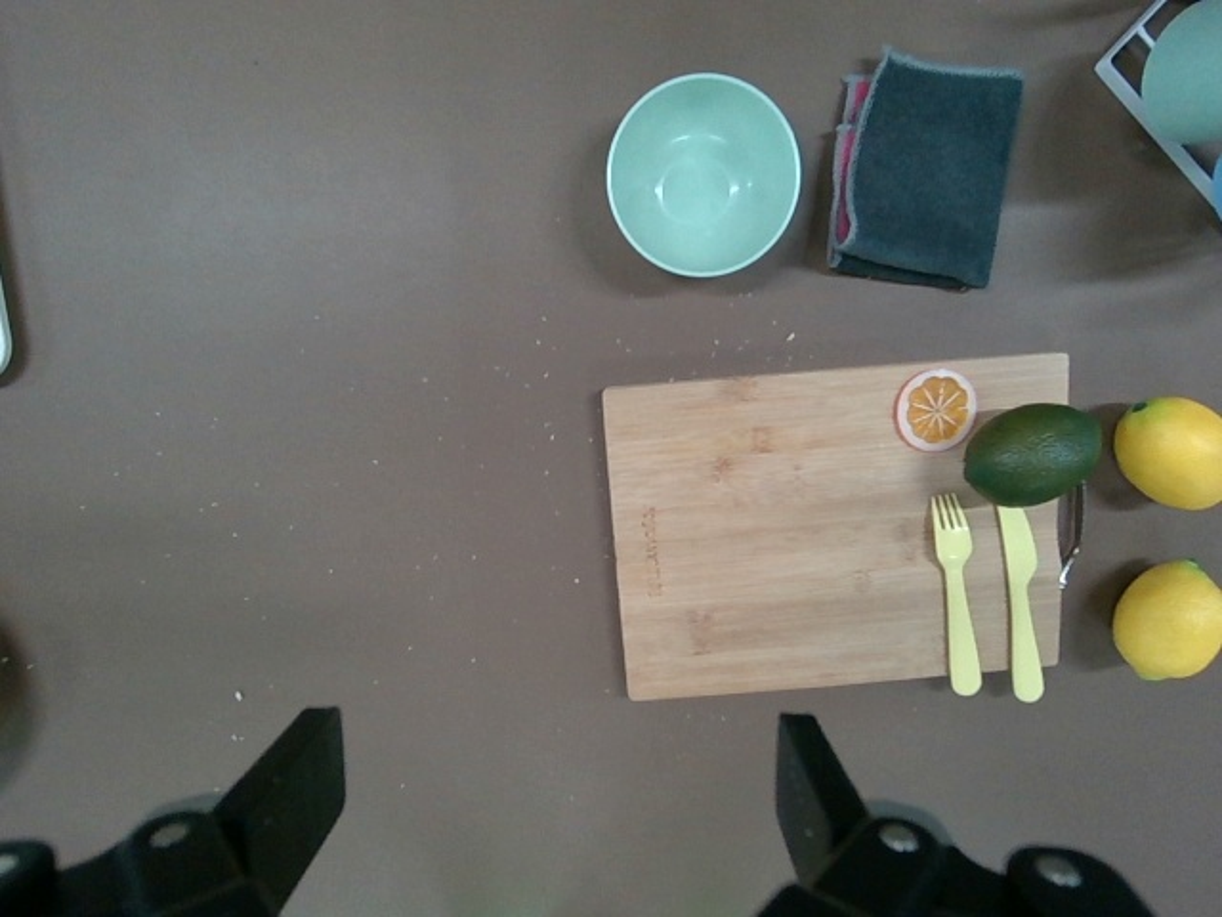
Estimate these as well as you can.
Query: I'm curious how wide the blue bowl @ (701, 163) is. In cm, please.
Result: 12.0 cm
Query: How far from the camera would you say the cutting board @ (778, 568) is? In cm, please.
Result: 54.2 cm
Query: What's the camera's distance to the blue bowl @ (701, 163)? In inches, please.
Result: 19.2 in
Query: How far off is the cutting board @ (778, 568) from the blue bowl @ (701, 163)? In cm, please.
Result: 28.8 cm
